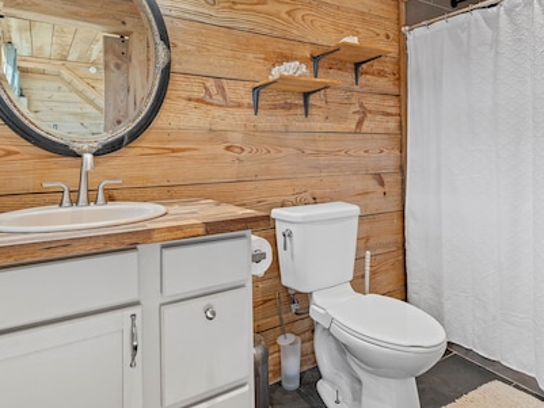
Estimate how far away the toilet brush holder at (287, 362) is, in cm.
173.0
